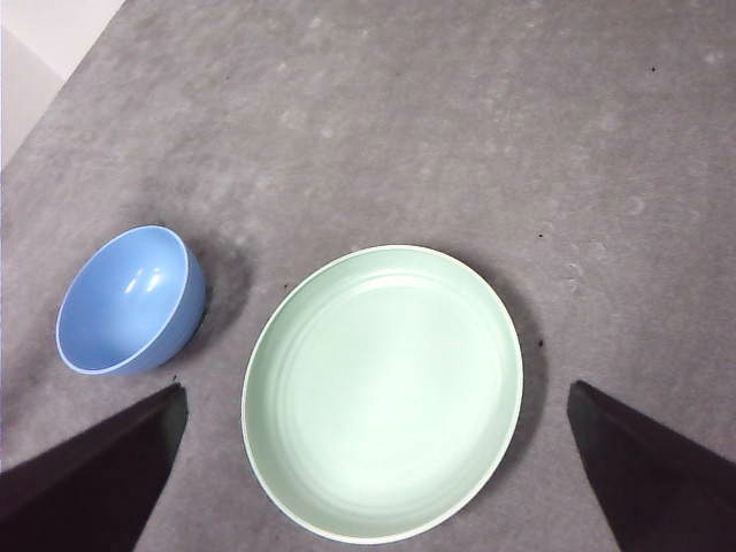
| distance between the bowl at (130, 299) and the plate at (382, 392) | 273 millimetres. |
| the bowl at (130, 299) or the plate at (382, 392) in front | The plate. |
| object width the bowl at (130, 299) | 130 millimetres. |
